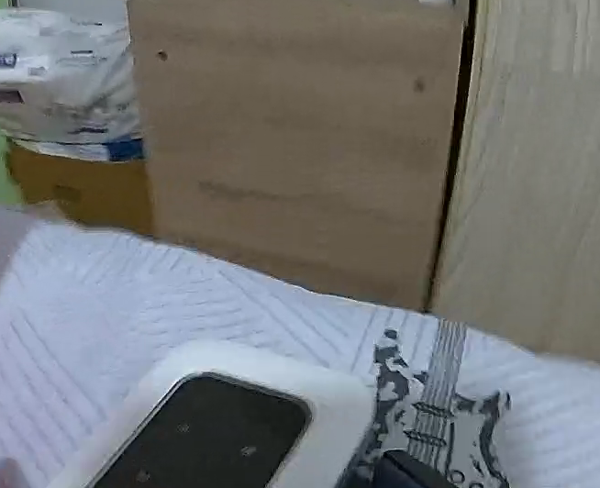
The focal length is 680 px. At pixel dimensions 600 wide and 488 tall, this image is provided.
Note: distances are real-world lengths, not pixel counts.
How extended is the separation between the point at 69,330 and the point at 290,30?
72.2cm

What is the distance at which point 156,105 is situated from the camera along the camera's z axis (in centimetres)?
97.3

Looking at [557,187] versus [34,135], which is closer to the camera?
[557,187]

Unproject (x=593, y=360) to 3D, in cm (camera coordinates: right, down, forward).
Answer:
(46.2, 16.7, 98.7)

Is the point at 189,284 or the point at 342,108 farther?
the point at 342,108

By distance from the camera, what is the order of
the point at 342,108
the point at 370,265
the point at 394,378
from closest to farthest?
the point at 394,378, the point at 342,108, the point at 370,265

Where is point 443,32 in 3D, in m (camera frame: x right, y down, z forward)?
(0.182, -0.259, 0.802)

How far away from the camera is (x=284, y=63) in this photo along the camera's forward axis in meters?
0.88

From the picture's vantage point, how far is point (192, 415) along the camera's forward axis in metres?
0.15

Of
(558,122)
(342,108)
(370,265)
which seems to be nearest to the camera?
(558,122)

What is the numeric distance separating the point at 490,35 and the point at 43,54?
737 mm

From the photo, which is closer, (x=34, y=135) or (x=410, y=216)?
(x=410, y=216)

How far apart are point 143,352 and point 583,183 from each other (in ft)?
2.54

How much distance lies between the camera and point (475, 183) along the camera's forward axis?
0.89 meters

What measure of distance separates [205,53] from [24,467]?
81.4 centimetres

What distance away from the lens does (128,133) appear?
119.0 cm

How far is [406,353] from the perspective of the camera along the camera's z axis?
199 mm

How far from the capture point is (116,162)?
1209 millimetres

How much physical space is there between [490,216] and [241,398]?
31.62 inches

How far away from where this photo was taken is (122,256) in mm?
230

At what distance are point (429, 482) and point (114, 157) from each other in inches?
46.78

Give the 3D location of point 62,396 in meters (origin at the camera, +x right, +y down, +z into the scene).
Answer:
(-0.065, 0.042, 0.179)

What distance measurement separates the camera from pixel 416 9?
81.5 cm
